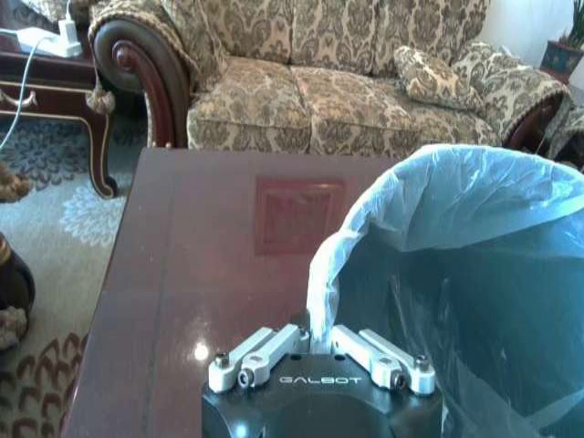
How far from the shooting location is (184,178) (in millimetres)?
803

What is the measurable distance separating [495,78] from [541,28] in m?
1.22

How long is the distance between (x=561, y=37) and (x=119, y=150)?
11.151ft

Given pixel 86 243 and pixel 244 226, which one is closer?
pixel 244 226

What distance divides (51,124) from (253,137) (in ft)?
4.11

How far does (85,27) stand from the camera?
125.3cm

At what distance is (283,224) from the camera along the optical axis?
74.3 cm

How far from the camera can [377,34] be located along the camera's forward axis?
6.042 feet

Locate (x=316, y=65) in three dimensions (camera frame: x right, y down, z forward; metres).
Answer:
(0.127, -0.709, 1.793)

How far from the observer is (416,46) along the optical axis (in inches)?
74.47

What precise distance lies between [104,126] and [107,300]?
99.5cm

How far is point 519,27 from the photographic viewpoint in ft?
7.79

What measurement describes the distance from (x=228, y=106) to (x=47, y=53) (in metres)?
0.70

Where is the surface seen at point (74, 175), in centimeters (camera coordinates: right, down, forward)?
(-111.4, -17.5, 149.4)

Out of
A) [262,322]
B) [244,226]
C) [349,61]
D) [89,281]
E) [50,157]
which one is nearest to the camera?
[262,322]

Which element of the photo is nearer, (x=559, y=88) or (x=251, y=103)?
(x=251, y=103)

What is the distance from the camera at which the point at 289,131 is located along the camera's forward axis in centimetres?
133.6

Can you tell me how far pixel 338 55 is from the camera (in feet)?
5.94

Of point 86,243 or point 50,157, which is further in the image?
point 50,157

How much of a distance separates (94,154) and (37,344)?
0.64 metres

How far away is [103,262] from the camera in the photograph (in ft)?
4.03

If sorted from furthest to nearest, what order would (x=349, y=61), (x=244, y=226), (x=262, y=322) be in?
(x=349, y=61)
(x=244, y=226)
(x=262, y=322)

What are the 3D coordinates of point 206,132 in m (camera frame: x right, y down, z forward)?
(-0.374, -0.283, 1.260)
